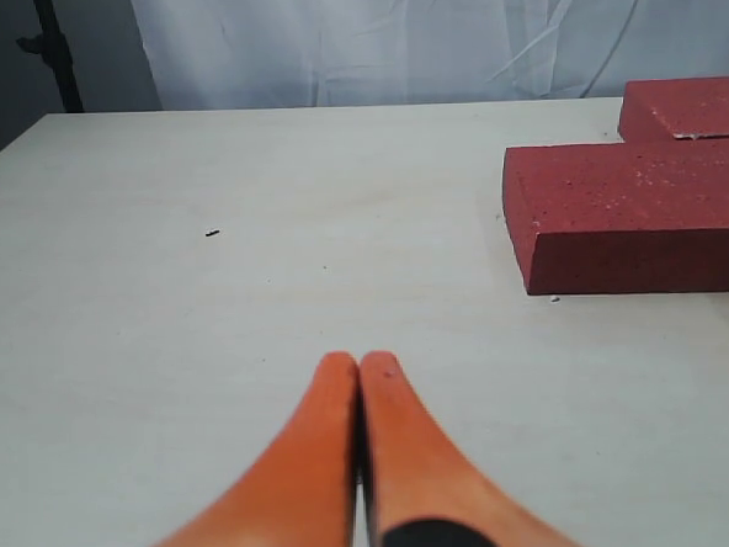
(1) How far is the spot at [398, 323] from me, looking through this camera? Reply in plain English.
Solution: The distance between the lens and the spot at [398, 323] is 0.385 m.
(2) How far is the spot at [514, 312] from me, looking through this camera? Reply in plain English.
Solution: The distance between the lens and the spot at [514, 312] is 0.389 m.
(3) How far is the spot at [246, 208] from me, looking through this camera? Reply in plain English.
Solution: The distance between the lens and the spot at [246, 208] is 0.506 m.
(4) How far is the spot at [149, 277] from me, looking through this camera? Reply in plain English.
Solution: The distance between the lens and the spot at [149, 277] is 0.436 m.
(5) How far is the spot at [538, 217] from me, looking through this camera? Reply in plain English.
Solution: The distance between the lens and the spot at [538, 217] is 0.385 m.
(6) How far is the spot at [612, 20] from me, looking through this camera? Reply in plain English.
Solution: The distance between the lens and the spot at [612, 20] is 0.652 m.
